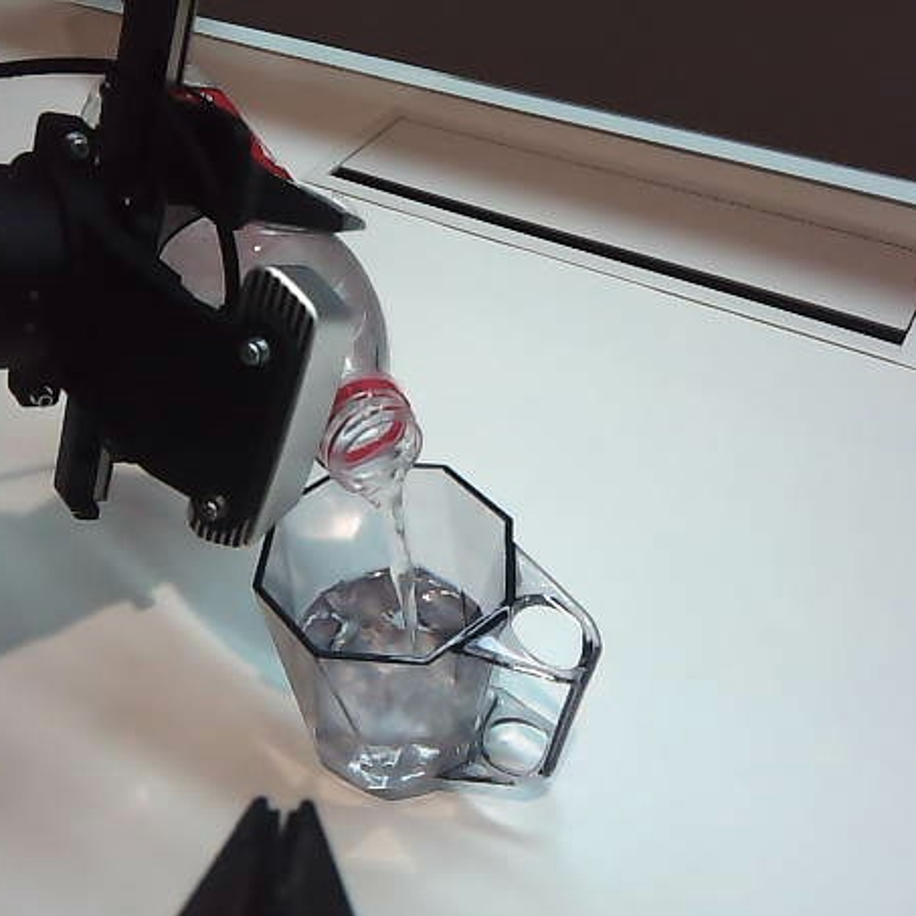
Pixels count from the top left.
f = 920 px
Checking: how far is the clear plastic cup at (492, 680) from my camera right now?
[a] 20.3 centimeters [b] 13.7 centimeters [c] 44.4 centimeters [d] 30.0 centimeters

d

